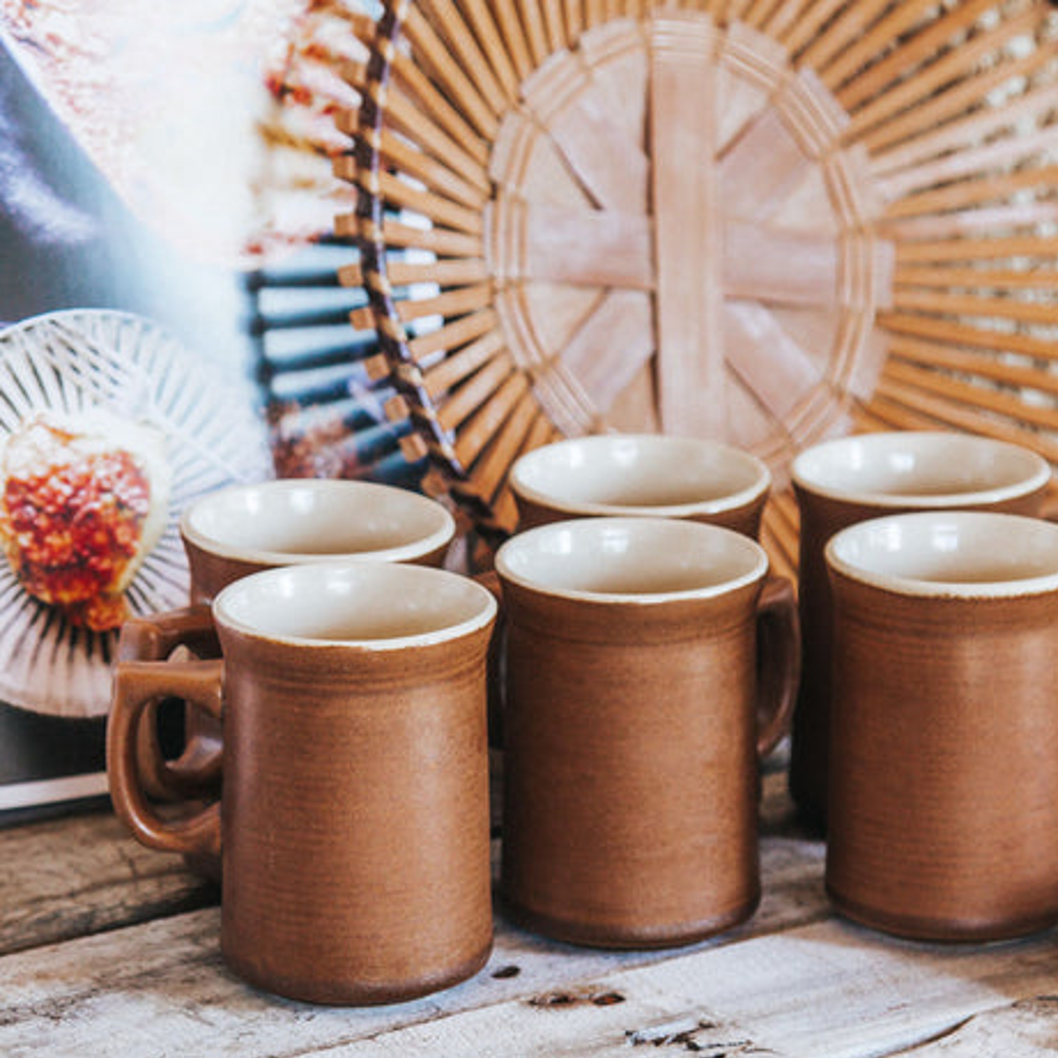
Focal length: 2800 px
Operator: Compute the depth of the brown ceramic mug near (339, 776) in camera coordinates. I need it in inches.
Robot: 32 in
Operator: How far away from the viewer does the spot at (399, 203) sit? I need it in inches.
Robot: 39 in
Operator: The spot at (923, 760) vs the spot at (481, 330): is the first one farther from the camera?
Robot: no
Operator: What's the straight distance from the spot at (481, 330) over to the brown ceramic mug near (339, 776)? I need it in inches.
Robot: 10 in
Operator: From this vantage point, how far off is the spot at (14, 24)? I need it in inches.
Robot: 37 in
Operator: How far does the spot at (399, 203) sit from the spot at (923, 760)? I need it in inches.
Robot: 11 in
